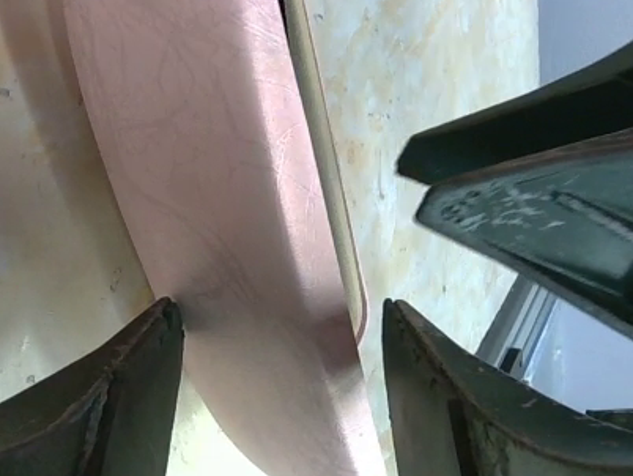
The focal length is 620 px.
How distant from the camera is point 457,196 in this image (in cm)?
16.1

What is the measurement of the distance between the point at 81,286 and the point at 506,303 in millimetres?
467

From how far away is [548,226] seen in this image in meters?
0.167

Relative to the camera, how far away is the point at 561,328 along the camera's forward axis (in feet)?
2.531

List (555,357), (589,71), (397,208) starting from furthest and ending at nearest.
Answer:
(555,357), (397,208), (589,71)

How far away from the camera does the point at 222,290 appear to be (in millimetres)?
138

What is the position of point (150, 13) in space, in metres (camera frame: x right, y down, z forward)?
(-0.032, -0.043, 0.115)

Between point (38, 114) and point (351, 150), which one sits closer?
point (38, 114)

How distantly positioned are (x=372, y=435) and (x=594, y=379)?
72.4 centimetres

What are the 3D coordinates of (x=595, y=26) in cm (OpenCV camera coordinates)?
(27.5, -20.9, 61.8)

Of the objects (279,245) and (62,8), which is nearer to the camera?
(279,245)

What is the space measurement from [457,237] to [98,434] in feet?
0.371

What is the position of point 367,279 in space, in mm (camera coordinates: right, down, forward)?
(25, 21, 309)

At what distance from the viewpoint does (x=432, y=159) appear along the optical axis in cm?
19.3

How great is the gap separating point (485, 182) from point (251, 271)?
0.068m

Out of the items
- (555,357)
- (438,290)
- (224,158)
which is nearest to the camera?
(224,158)

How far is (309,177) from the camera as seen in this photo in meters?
0.118

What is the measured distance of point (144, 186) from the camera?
0.137 meters

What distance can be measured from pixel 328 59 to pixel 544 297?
19.97 inches

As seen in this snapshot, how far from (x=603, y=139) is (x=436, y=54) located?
21.7cm

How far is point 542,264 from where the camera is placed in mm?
175

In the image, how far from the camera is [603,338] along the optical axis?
754 mm

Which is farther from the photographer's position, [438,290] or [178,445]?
[438,290]
